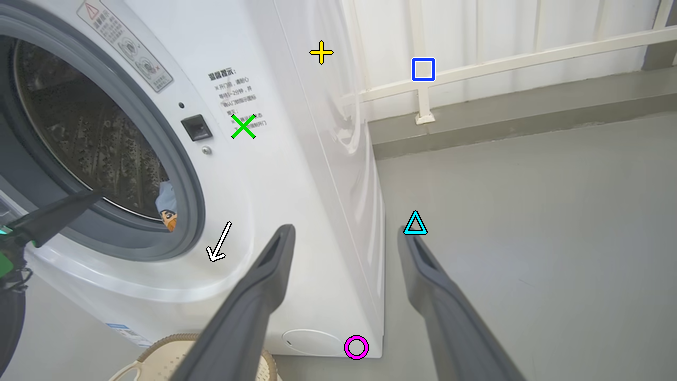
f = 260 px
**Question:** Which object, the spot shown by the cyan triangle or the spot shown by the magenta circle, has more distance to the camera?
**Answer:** The spot shown by the cyan triangle

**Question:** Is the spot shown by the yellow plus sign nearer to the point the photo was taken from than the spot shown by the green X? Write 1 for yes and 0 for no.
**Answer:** 0

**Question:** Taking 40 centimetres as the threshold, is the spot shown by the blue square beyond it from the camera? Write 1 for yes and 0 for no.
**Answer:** 1

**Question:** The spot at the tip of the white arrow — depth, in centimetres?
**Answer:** About 35.1 centimetres

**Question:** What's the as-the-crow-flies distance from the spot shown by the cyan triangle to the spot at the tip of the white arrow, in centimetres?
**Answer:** About 51.0 centimetres

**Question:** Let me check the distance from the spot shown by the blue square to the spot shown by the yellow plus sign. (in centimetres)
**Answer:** About 70.6 centimetres

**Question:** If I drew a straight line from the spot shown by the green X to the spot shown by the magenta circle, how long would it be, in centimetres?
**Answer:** About 36.1 centimetres

